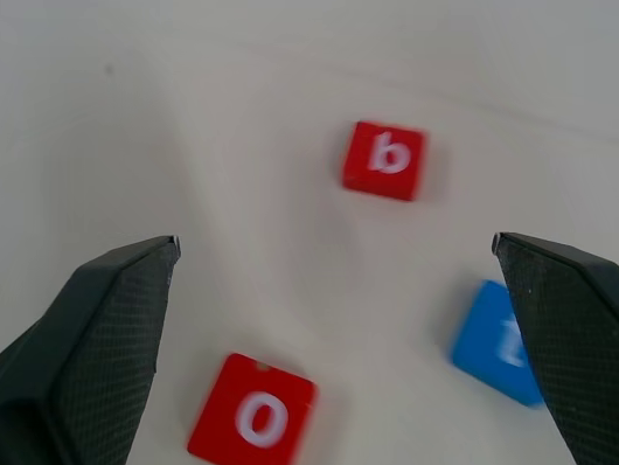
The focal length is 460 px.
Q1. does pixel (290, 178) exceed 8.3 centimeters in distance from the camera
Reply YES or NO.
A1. YES

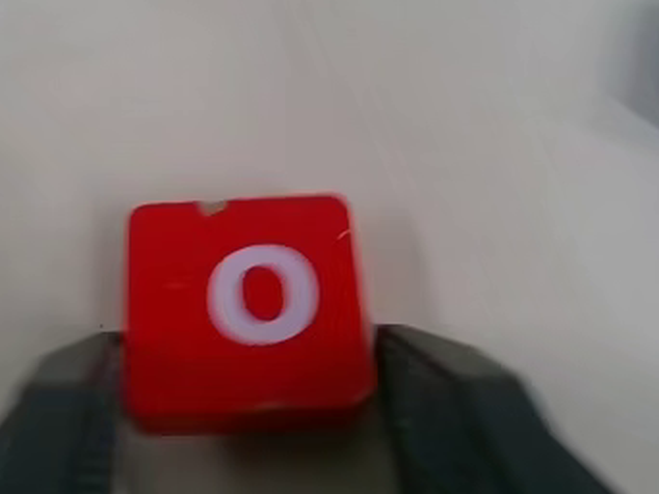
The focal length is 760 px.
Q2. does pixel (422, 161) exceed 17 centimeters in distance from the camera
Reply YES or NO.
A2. NO

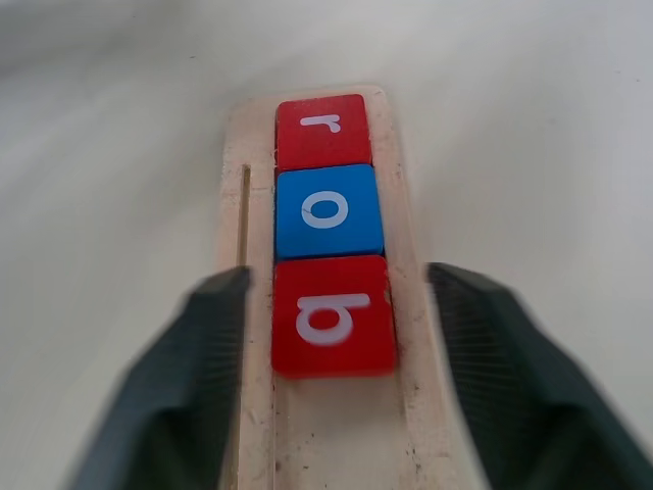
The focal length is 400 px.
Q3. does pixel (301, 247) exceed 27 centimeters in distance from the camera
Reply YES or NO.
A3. NO

